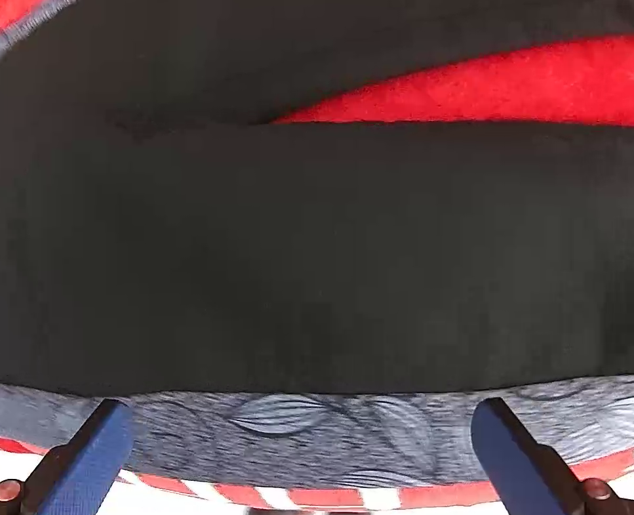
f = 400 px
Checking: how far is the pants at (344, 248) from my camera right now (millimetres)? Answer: 162 millimetres
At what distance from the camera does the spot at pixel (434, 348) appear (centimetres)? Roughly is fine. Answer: 16 centimetres
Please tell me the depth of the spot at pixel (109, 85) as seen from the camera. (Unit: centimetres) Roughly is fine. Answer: 20 centimetres
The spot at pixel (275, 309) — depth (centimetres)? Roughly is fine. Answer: 17 centimetres
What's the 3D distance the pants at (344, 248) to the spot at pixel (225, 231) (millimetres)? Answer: 52 millimetres
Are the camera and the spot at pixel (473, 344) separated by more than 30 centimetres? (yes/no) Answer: No
